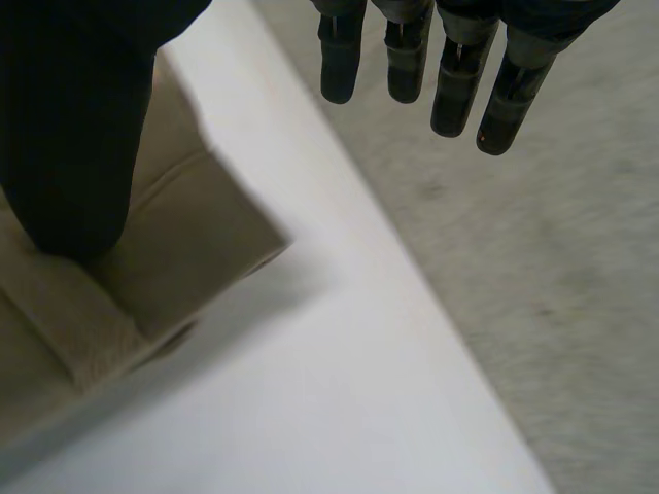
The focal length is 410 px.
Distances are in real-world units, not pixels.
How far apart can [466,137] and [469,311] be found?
0.728 feet

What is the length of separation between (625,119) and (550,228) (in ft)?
0.456

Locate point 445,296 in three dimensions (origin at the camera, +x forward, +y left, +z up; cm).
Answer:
(53.4, -15.7, -7.0)

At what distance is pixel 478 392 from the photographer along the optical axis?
1.601 feet

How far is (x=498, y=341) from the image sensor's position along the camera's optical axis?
1.684 feet

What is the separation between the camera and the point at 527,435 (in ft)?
1.668

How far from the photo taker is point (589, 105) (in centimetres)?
45.2

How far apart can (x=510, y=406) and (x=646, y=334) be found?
0.572ft

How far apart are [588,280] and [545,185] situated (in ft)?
0.396

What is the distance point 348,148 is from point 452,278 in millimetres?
226

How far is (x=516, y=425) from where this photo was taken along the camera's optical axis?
0.513 metres

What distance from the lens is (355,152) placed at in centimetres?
56.5

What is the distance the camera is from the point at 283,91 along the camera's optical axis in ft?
1.699

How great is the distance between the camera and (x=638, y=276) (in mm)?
448

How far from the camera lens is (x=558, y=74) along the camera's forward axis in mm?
461

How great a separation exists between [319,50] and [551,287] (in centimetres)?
44.0

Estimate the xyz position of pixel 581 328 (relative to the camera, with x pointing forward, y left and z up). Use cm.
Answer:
(47.5, -30.2, -10.1)

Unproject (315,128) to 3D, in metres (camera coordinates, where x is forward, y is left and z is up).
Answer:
(0.534, 0.014, 0.152)
